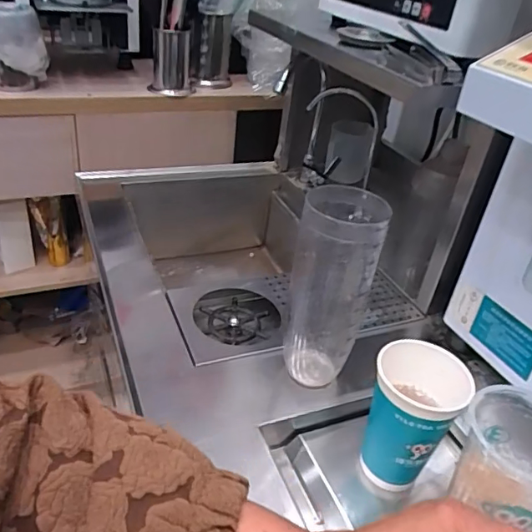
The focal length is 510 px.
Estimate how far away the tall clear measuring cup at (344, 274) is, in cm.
55.2
